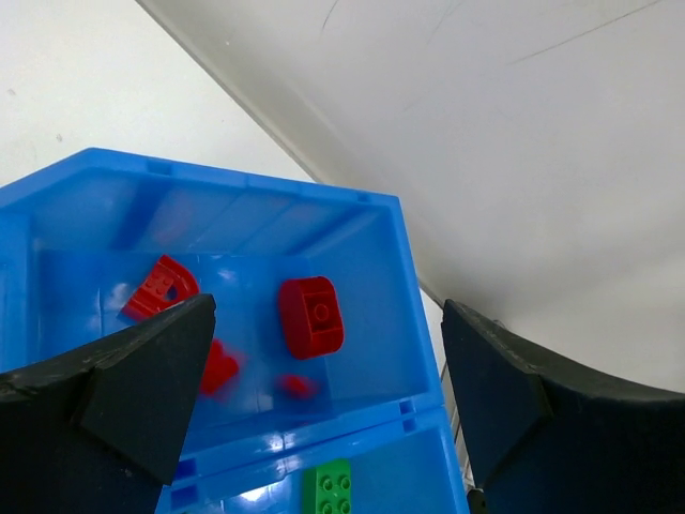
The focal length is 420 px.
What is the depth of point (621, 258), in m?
0.395
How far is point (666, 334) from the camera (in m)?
0.433
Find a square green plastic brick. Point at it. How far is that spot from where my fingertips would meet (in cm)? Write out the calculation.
Where the fingertips would meet: pixel (325, 308), depth ≈ 14.9 cm
Square green plastic brick: pixel (326, 484), depth ≈ 30.7 cm
Ahead = object depth - fingertip depth = 30.7 - 14.9 = 15.8 cm
Right of the fingertips ≈ -0.5 cm
Down from the fingertips ≈ 14.8 cm
Total distance = √(ahead² + right² + down²) = √(15.8² + (-0.5)² + 14.8²) = 21.7 cm
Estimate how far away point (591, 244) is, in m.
0.398
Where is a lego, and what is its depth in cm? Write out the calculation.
Pixel: (307, 300)
Edges: (301, 279), (319, 355)
Span in the image = √((319 - 301)² + (355 - 279)²) = 78 px
Actual span ≈ 6.0 cm
Distance = focal length × actual span / span in the image = 420 × 6.0 / 78 = 32.3 cm
